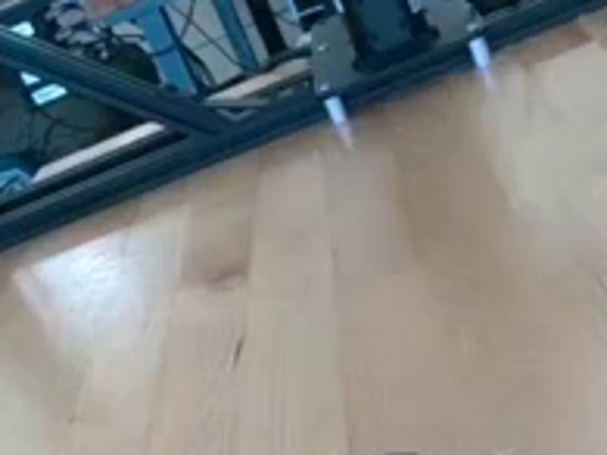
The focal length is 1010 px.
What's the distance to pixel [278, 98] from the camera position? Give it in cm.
73.8 cm
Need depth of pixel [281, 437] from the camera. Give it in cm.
40.4 cm
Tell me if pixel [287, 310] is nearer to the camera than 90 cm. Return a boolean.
true
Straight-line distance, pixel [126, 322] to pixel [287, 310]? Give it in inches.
4.5 in
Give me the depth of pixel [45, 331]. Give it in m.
0.603 m
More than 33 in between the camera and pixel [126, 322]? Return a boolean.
false
